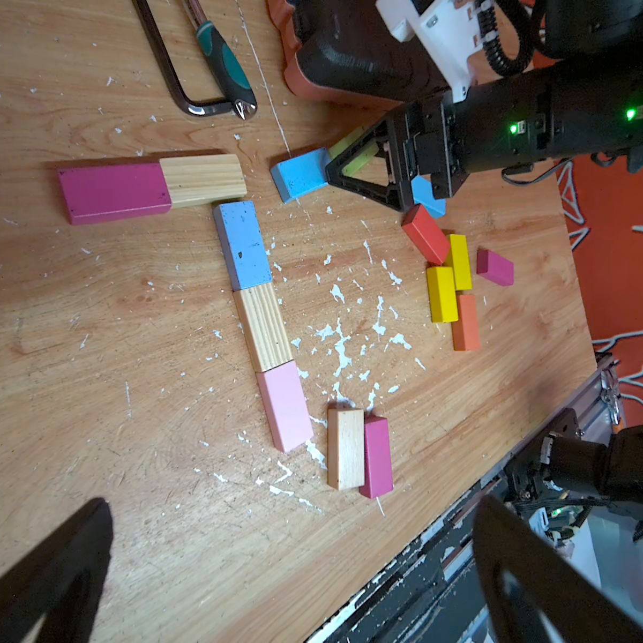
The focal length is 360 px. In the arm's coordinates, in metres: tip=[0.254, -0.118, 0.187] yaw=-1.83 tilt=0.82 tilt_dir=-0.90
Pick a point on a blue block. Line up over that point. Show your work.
Blue block: at (234, 217)
Where the gripper would land: (154, 430)
Offset right in the picture ≈ 0.047 m
Offset up in the picture ≈ 0.141 m
Picture right, in the arm's axes = (cos(yaw), sin(yaw)) = (cos(-1.83), sin(-1.83)) = (-0.256, -0.967)
Picture up, in the arm's axes = (-sin(yaw), cos(yaw)) = (0.967, -0.256)
Move = offset right × picture right + offset up × picture up = 0.047 × (-0.256, -0.967) + 0.141 × (0.967, -0.256) = (0.124, -0.082) m
Goal = tip + move = (0.254, -0.118) + (0.124, -0.082) = (0.378, -0.200) m
Distance to move = √(0.124² + (-0.082)²) = 0.149 m
Lined up before moving (within 0.02 m)? 0.149 ≥ 0.02, so no
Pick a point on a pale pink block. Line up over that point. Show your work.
Pale pink block: at (281, 380)
Where the gripper would land: (154, 430)
Offset right in the picture ≈ 0.089 m
Offset up in the picture ≈ 0.029 m
Picture right, in the arm's axes = (cos(yaw), sin(yaw)) = (cos(-1.83), sin(-1.83)) = (-0.256, -0.967)
Picture up, in the arm's axes = (-sin(yaw), cos(yaw)) = (0.967, -0.256)
Move = offset right × picture right + offset up × picture up = 0.089 × (-0.256, -0.967) + 0.029 × (0.967, -0.256) = (0.005, -0.093) m
Goal = tip + move = (0.254, -0.118) + (0.005, -0.093) = (0.259, -0.211) m
Distance to move = √(0.005² + (-0.093)²) = 0.093 m
Lined up before moving (within 0.02 m)? 0.093 ≥ 0.02, so no
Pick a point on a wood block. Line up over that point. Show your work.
Wood block: at (256, 300)
Where the gripper would land: (154, 430)
Offset right in the picture ≈ 0.066 m
Offset up in the picture ≈ 0.085 m
Picture right, in the arm's axes = (cos(yaw), sin(yaw)) = (cos(-1.83), sin(-1.83)) = (-0.256, -0.967)
Picture up, in the arm's axes = (-sin(yaw), cos(yaw)) = (0.967, -0.256)
Move = offset right × picture right + offset up × picture up = 0.066 × (-0.256, -0.967) + 0.085 × (0.967, -0.256) = (0.065, -0.086) m
Goal = tip + move = (0.254, -0.118) + (0.065, -0.086) = (0.319, -0.204) m
Distance to move = √(0.065² + (-0.086)²) = 0.108 m
Lined up before moving (within 0.02 m)? 0.108 ≥ 0.02, so no
